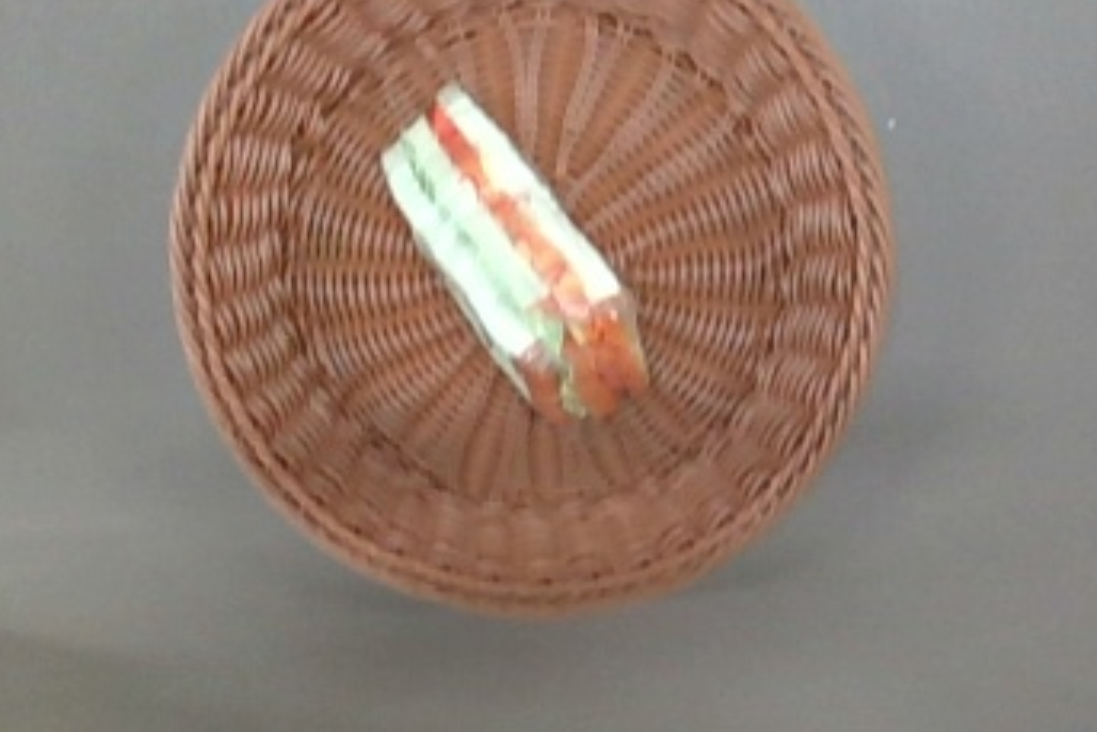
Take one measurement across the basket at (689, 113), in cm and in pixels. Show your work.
Real size ≈ 29.1 cm
Opposite edges: (174, 250), (890, 250)
Apparent size = 890 − 174 = 716 px
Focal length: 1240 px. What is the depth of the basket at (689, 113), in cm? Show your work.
Distance from the camera = focal length × real size / apparent size = 1240 × 29.1 / 716 = 50.4 cm
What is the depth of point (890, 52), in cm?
54.0
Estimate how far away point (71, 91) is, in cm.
54.5
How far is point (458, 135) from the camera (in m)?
0.49
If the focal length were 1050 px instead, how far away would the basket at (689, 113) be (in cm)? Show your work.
Distance from the camera = focal length × real size / apparent size = 1050 × 29.1 / 716 = 42.7 cm
